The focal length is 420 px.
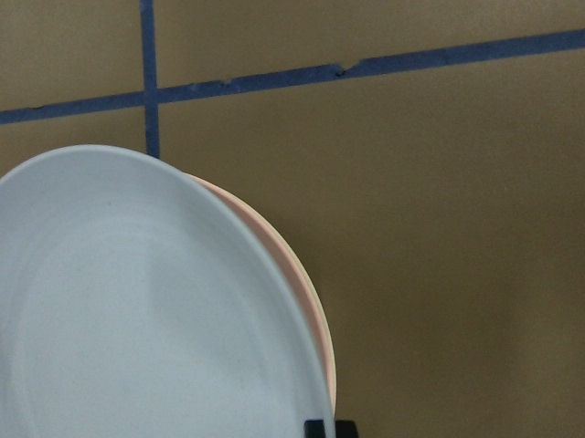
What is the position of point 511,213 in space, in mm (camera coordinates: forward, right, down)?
(221, 114, -2)

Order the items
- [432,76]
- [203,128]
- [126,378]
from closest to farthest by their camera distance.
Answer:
[126,378] → [432,76] → [203,128]

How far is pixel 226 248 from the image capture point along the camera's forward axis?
0.191 metres

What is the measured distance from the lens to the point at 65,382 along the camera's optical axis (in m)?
0.212

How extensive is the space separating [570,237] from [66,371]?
0.263 meters

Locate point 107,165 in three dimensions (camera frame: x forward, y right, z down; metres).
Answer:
(0.191, -0.084, -0.024)

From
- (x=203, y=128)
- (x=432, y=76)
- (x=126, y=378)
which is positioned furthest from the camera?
(x=203, y=128)

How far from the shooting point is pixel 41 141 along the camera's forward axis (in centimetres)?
30.2

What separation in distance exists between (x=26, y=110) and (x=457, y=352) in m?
0.329

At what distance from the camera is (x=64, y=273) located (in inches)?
8.21

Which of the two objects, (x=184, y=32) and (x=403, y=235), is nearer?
(x=403, y=235)

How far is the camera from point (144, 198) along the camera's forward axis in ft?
0.637

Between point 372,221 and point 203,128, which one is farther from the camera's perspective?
point 203,128

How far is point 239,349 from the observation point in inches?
7.38

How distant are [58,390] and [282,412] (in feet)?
0.393

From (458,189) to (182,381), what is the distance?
0.556 feet

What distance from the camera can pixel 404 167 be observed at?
0.235 metres

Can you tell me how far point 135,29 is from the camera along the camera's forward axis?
0.281 meters

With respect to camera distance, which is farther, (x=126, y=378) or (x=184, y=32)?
(x=184, y=32)

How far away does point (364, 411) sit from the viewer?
24.0 cm

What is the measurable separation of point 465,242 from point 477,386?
0.077 meters

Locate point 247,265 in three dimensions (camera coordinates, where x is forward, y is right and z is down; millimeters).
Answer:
(189, -21, 21)

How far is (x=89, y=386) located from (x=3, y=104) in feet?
0.746
